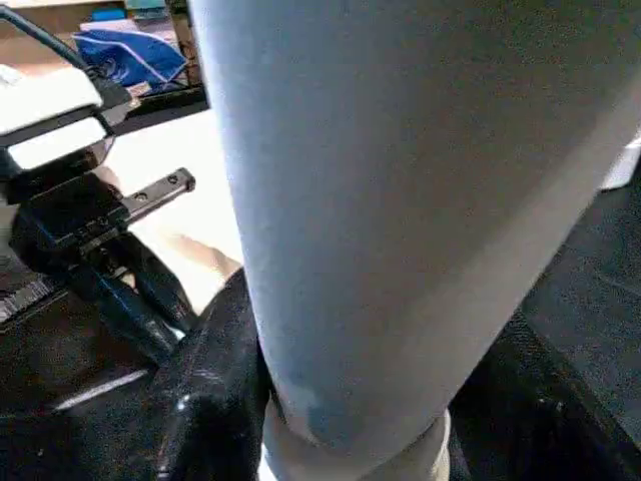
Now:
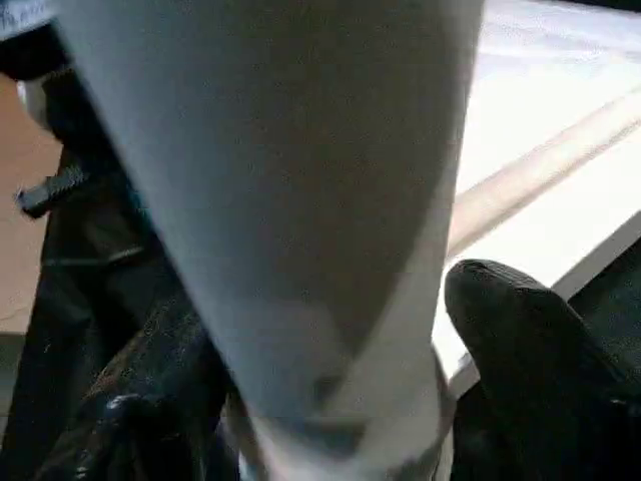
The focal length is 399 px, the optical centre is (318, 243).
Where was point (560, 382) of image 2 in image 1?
on the gripper
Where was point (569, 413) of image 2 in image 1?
on the gripper
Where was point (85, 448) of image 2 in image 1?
on the gripper
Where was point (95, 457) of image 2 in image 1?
on the gripper
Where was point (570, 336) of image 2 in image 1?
on the gripper
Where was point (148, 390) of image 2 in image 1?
on the gripper
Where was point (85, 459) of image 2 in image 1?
on the gripper
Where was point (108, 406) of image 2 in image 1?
on the gripper
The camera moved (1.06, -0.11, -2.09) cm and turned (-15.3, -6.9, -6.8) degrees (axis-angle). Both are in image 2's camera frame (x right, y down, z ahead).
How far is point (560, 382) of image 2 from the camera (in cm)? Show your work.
Match in image 1: it moves with the camera, so can't triangulate
Estimated depth ≈ 6.5 cm
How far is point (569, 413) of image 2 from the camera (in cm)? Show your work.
Match in image 1: it moves with the camera, so can't triangulate
Estimated depth ≈ 6.3 cm
